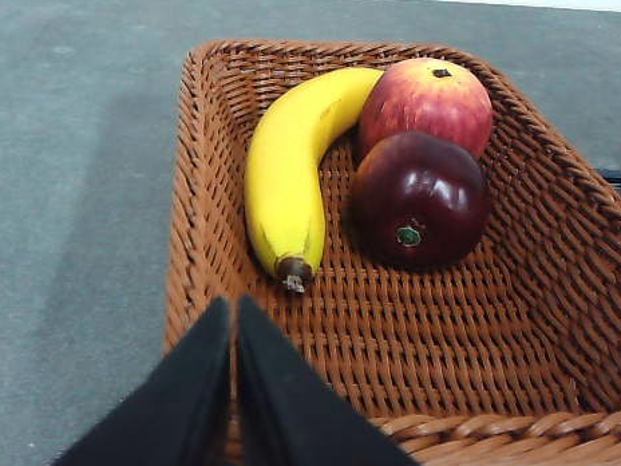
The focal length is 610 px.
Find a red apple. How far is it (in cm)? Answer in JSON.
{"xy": [427, 101], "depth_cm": 31.4}
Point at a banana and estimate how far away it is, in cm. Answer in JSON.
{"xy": [291, 176], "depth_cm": 28.6}
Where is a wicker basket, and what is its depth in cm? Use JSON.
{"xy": [210, 196], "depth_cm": 26.5}
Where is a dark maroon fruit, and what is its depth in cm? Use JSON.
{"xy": [419, 198], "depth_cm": 27.0}
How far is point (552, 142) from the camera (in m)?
0.303
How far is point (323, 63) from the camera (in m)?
0.389
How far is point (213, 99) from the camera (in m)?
0.345
